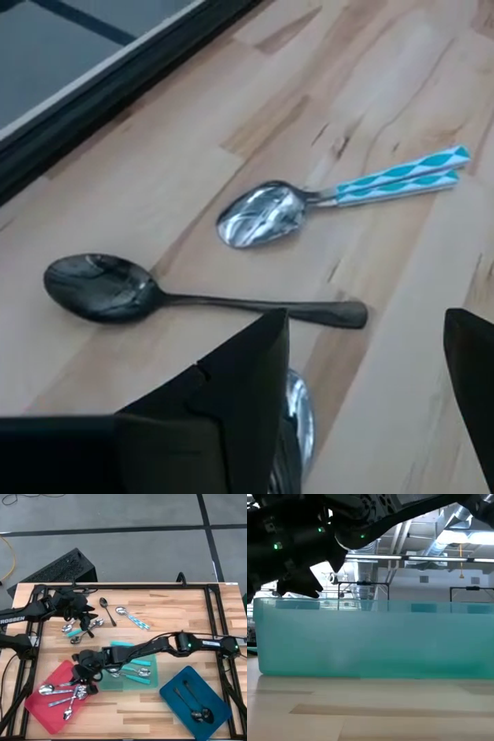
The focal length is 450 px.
What's the camera depth reading for the turquoise-handled spoon located at <336, 199>? Tell me briefly. Answer: The camera is 29.7 centimetres from the turquoise-handled spoon located at <336, 199>.
So is the dark spoon located at <107, 289> further from the camera than 10 centimetres, would you say? Answer: Yep.
Give me the range from the camera to the spot at <297, 141>. Tell me briefly. Answer: Its depth is about 33.0 centimetres.
How much distance separates the camera from the spot at <108, 375>? Tell me briefly. Answer: The spot at <108, 375> sits about 23.4 centimetres away.
What is the distance between the camera and the spot at <432, 440>? Tell me briefly. Answer: Roughly 21.8 centimetres from the viewpoint.
Tell me which of the spot at <39, 398> and the spot at <66, 124> sits nearer to the lens. Tell me briefly. Answer: The nearer one is the spot at <39, 398>.
